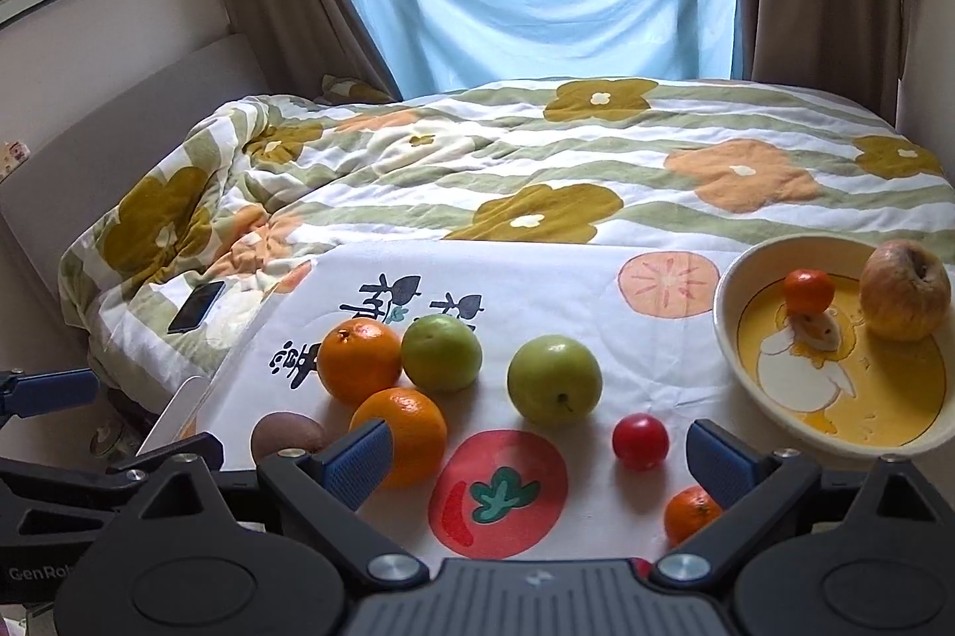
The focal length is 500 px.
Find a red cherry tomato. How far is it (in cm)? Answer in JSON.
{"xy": [640, 442], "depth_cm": 24.9}
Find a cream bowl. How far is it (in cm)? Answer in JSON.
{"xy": [724, 315], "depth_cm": 29.4}
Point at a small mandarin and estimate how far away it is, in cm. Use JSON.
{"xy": [689, 513], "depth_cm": 20.8}
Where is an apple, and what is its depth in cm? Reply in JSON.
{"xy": [904, 292], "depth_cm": 24.6}
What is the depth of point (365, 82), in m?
1.570
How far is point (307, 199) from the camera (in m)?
1.003
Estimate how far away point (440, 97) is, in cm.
133.2
